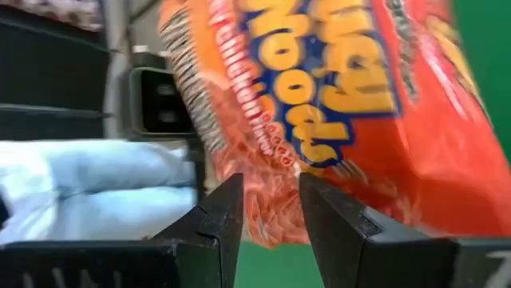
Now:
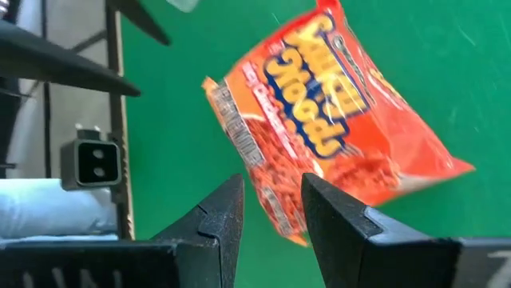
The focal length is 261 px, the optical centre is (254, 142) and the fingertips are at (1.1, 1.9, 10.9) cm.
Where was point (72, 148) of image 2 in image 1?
[126, 80]
